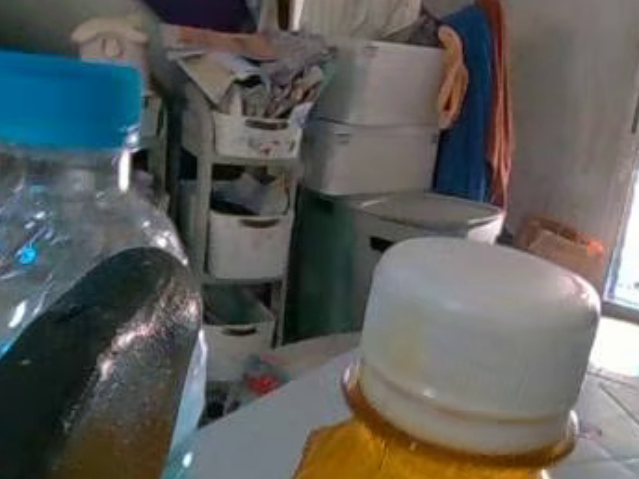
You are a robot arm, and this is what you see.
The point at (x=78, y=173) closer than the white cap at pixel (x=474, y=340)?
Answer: No.
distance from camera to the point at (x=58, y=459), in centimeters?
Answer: About 6.3cm.
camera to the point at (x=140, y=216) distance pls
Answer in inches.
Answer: About 6.1in.
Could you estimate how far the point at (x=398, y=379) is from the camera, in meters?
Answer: About 0.082m.
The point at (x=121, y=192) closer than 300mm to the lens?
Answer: Yes.
